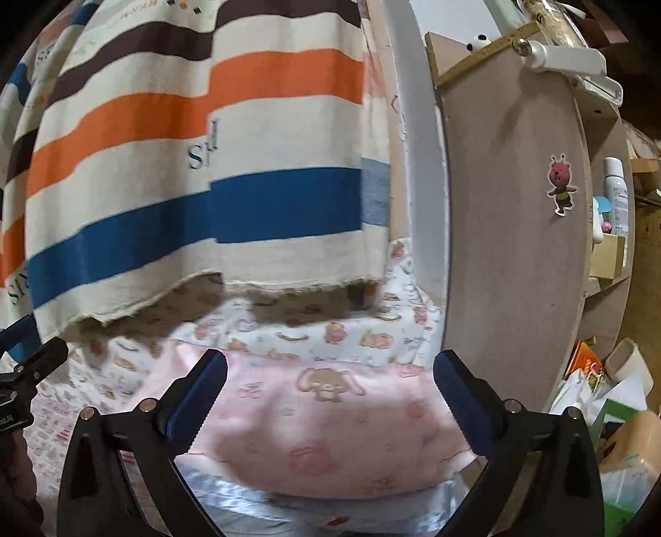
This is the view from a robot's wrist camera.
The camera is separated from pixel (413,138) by 37 cm.
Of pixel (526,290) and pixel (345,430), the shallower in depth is pixel (345,430).
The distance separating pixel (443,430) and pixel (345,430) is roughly 8 cm.
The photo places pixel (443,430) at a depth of 16 cm.
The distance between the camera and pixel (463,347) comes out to 31 cm.
